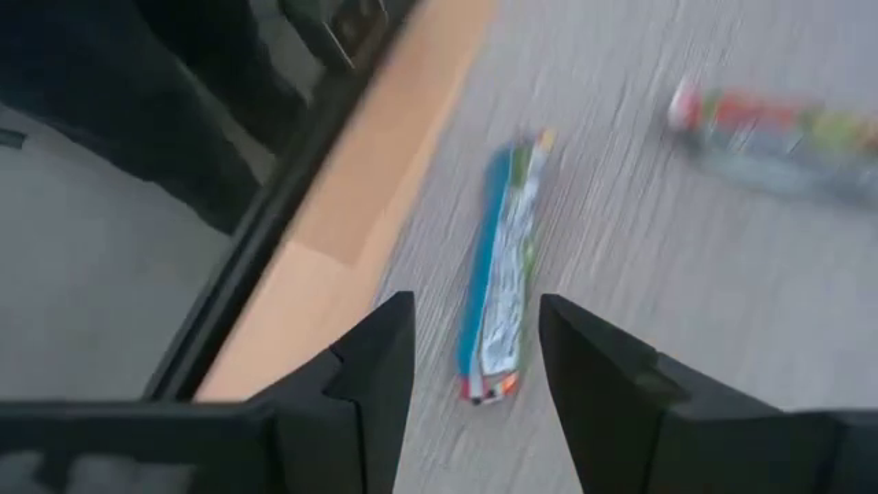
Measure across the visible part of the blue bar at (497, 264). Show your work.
Actual size ~ 2.7 cm
Opposite edges: (474, 261), (530, 270)
Size in pixels = sqrt((530 - 474)**2 + (270 - 261)**2) = 57 px
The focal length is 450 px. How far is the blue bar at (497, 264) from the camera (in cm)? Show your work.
Distance from the camera = focal length * actual size / size in pixels = 450 * 2.7 / 57 = 21.3 cm
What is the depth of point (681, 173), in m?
0.234
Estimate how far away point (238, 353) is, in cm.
25.8
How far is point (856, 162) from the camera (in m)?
0.194
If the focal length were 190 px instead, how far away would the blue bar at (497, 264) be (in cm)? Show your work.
Distance from the camera = focal length * actual size / size in pixels = 190 * 2.7 / 57 = 9.0 cm
